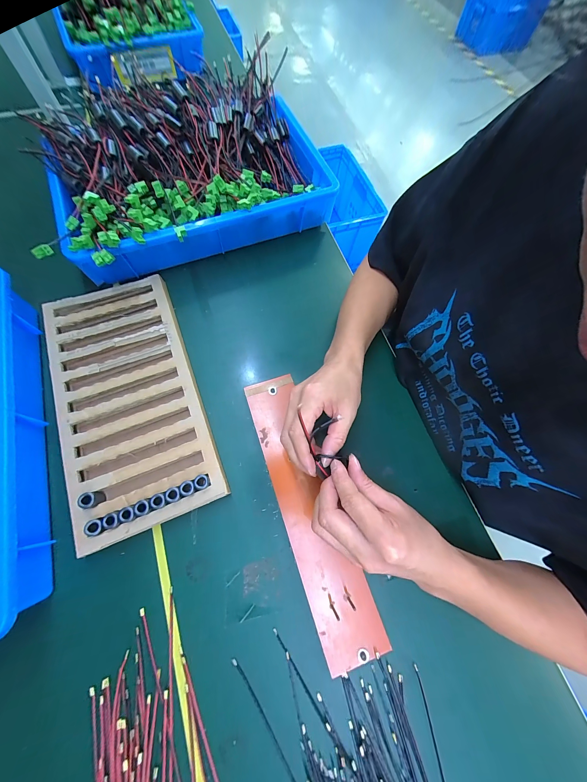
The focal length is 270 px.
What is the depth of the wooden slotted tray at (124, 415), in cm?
37.6
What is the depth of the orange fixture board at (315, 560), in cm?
34.3
